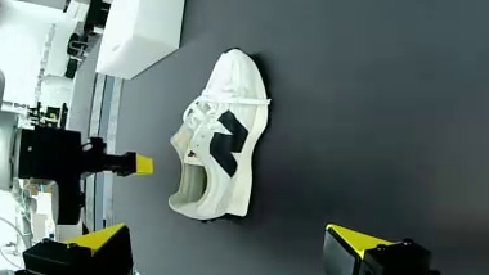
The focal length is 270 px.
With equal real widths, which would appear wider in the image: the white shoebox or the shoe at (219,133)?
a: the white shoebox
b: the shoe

b: the shoe

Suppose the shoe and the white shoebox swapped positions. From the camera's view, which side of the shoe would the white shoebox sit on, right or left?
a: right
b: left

a: right

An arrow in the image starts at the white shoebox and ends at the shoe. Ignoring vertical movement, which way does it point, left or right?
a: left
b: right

b: right

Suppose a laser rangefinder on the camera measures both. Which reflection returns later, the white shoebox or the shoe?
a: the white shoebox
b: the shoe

a: the white shoebox

